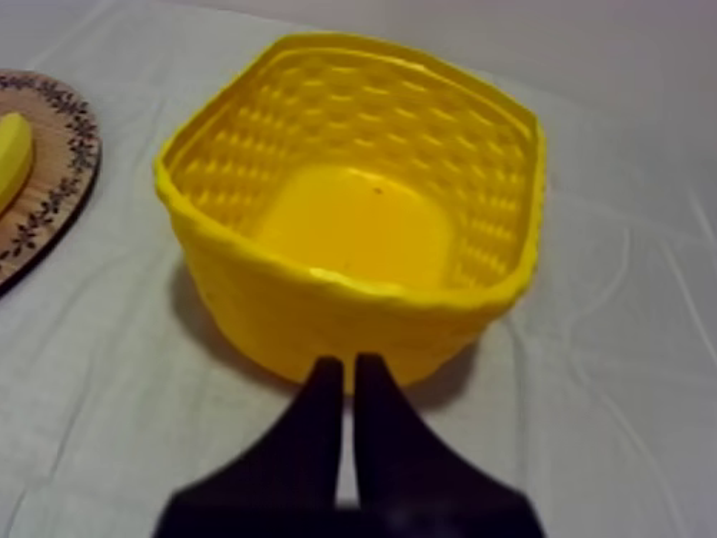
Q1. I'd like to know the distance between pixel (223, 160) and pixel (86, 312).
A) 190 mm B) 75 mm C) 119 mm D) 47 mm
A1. C

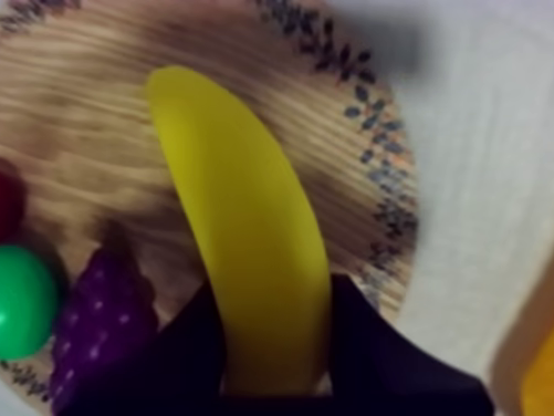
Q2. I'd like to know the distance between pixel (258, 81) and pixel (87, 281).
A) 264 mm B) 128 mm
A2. B

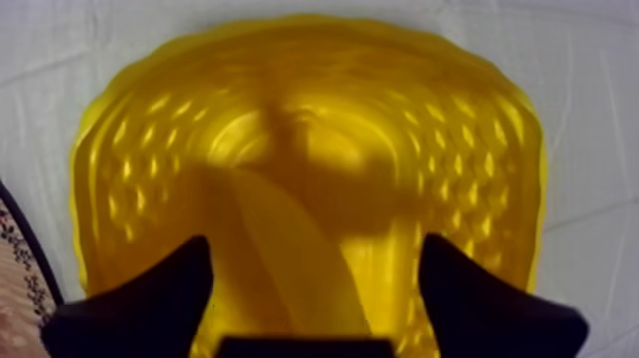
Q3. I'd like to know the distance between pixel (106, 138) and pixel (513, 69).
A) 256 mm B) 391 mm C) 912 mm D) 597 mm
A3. A

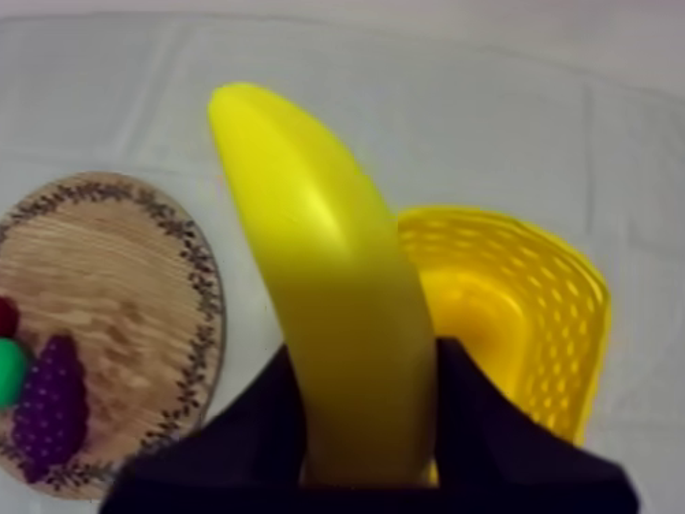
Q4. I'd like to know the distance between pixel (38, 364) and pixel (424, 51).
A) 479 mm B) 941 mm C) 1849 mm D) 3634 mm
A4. A

